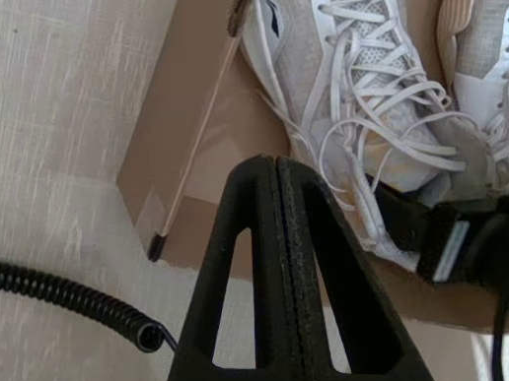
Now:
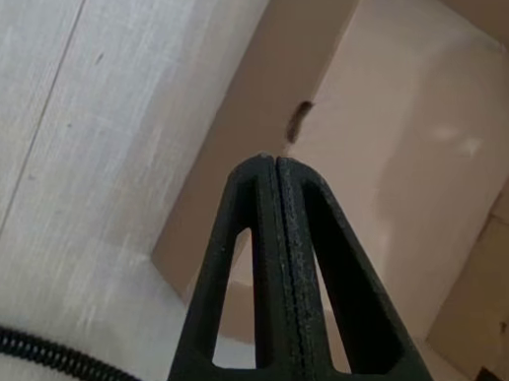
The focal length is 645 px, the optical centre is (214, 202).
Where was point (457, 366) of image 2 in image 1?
hidden
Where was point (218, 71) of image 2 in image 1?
out of view
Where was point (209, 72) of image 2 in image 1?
out of view
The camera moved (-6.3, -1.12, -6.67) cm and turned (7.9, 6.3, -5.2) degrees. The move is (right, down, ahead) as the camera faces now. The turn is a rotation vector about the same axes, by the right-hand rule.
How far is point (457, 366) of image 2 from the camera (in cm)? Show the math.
Match in image 1: hidden, so can't triangulate
Depth by eye: about 63.9 cm
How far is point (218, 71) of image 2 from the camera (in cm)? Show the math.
Match in image 1: out of view, so can't triangulate
Depth by eye: about 52.8 cm
